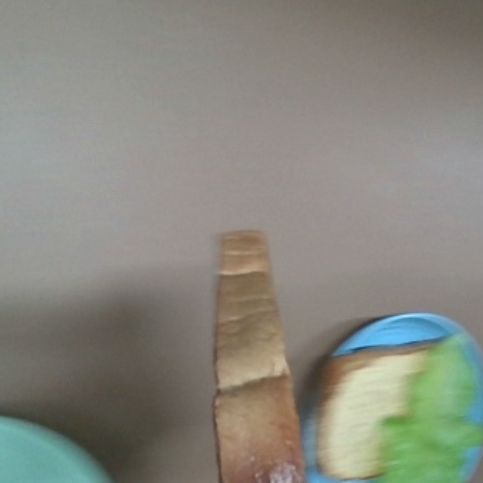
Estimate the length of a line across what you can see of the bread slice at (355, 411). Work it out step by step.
Real span ≈ 10.8 cm
Endpoints: (329, 476), (382, 348)
Apparent span = √((382 - 329)² + (476 - 348)²) = 139 px
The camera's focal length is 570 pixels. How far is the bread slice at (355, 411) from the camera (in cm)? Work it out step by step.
Depth = focal length × real span / apparent span = 570 × 10.8 / 139 = 44.3 cm
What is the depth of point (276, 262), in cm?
43.2
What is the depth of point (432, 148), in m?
0.492
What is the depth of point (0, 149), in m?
0.329
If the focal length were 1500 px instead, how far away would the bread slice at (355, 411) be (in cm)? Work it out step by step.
Depth = focal length × real span / apparent span = 1500 × 10.8 / 139 = 116.5 cm
